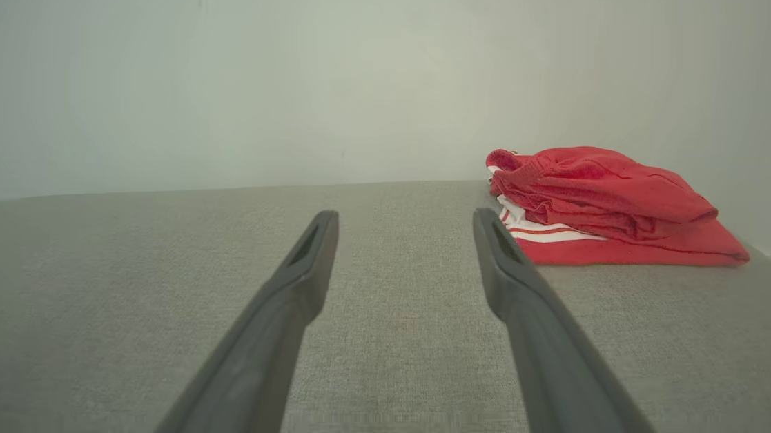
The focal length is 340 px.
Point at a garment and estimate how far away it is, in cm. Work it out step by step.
Position in the image: (581, 189)
Endpoints: (617, 263), (618, 153)
Size in pixels = sqrt((618 - 617)^2 + (263 - 153)^2) = 110 px
Real size ≈ 10.2 cm
Distance from the camera = focal length * real size / size in pixels = 340 * 10.2 / 110 = 31.5 cm
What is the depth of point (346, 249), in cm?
30.8
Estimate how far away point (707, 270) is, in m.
0.28
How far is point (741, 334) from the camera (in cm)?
22.4
